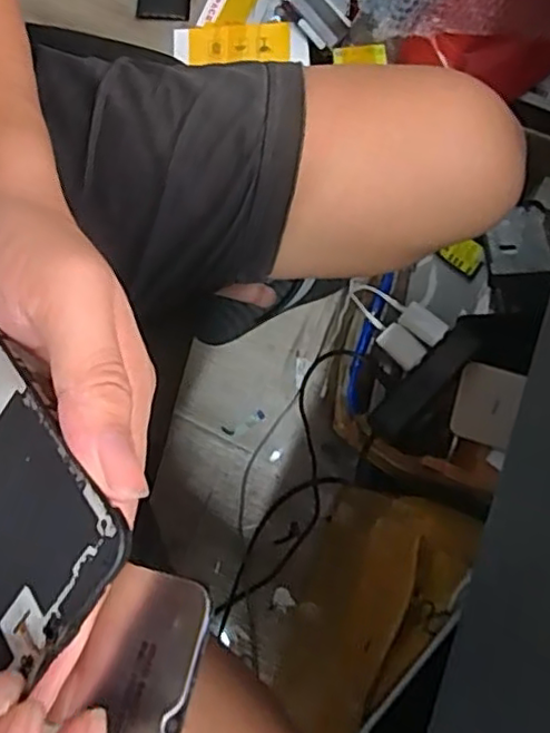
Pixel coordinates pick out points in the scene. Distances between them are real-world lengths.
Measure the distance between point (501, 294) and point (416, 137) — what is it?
1.281 ft

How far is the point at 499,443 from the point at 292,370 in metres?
0.308

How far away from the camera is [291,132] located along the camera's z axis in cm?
38.2

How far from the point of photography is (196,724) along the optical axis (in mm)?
415

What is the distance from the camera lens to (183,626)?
21.8 centimetres

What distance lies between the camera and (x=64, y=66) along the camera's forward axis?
0.403 meters

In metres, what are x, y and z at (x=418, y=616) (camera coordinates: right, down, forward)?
(0.110, 0.190, 0.634)

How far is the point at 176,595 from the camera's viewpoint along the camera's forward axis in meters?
0.222

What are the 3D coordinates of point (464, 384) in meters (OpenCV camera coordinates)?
(0.185, 0.003, 0.721)

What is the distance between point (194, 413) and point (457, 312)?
37.9 cm

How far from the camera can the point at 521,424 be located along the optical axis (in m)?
0.712

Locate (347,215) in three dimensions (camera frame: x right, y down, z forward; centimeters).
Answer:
(4.3, -9.8, 40.5)

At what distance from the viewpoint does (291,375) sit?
944mm

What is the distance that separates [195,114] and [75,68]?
0.331 ft

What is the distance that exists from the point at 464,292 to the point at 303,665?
483mm

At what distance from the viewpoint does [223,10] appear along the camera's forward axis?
0.967 meters

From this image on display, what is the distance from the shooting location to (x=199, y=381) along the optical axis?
3.057ft
